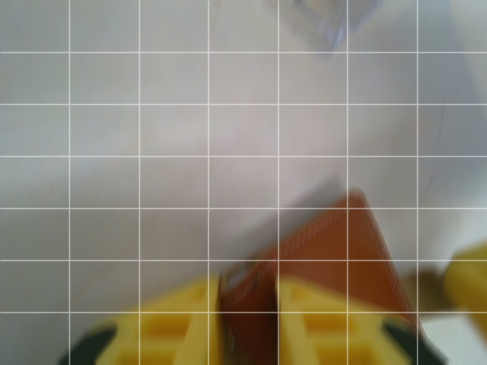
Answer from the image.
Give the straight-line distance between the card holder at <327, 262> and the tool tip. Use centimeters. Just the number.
3.2
